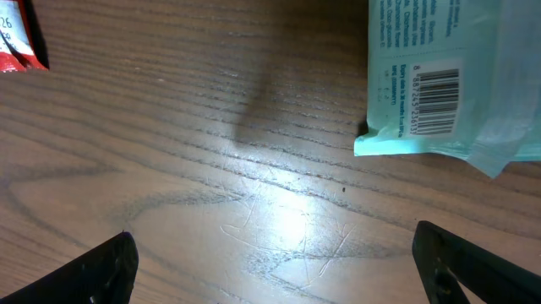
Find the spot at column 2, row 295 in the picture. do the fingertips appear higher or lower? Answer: higher
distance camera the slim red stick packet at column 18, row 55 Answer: roughly 141 mm
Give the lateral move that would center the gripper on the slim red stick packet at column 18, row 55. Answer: 130 mm to the left
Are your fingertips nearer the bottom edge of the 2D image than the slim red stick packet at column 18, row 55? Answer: yes
